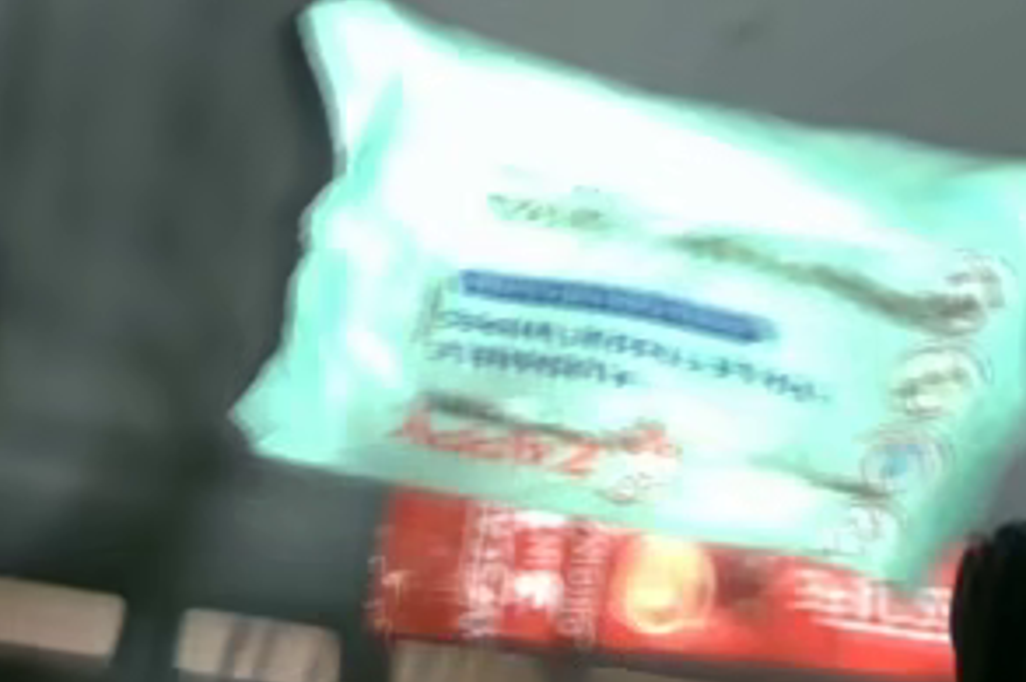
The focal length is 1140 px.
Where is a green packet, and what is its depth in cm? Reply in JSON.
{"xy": [674, 316], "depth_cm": 17.4}
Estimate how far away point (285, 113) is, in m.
0.18
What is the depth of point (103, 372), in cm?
19.3
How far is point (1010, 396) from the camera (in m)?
0.18
